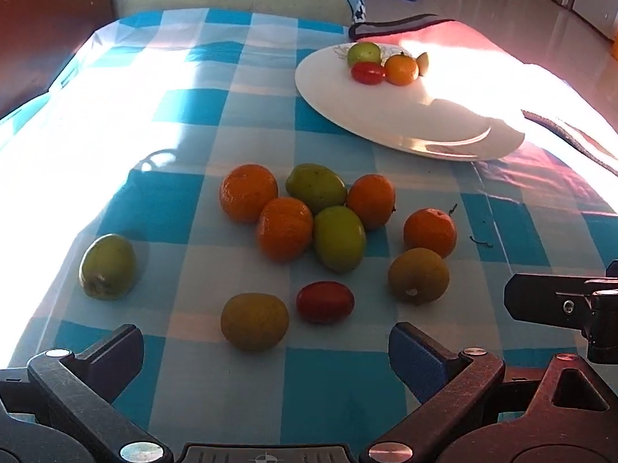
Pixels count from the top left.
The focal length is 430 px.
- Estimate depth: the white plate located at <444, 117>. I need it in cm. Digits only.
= 32.4
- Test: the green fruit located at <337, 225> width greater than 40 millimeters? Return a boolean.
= False
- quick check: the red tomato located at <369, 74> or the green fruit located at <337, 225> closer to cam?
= green fruit
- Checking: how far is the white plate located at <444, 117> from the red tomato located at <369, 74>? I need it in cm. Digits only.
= 7.6
